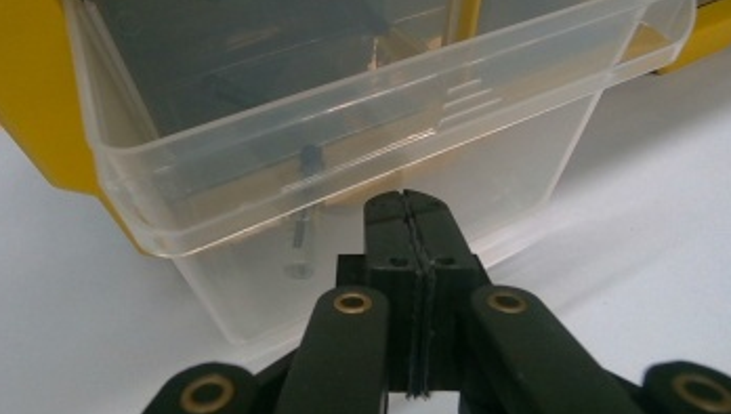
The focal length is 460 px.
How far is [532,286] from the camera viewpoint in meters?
0.171

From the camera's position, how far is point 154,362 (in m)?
0.154

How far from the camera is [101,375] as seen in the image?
5.96 inches

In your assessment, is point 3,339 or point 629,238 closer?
point 3,339

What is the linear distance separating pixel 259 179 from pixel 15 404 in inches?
5.41

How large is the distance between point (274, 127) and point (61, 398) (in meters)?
0.136

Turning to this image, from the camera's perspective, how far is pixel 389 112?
0.081 m

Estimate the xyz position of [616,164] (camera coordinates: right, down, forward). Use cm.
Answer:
(11.3, -1.9, 20.8)

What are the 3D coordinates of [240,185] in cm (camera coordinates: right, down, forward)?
(-2.1, -0.4, 7.6)

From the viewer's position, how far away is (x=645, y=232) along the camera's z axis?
0.612 ft

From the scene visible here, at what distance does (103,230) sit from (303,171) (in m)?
0.146

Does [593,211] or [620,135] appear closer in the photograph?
[593,211]

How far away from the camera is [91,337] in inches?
6.26

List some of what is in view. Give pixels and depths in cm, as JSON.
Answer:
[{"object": "small screw", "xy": [299, 236], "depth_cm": 10.8}, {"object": "drawer", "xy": [370, 110], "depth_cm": 7.9}]

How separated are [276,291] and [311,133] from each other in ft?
0.195

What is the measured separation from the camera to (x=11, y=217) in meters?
0.191

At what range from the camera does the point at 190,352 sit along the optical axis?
15.6cm

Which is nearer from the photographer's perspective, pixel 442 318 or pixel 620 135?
pixel 442 318
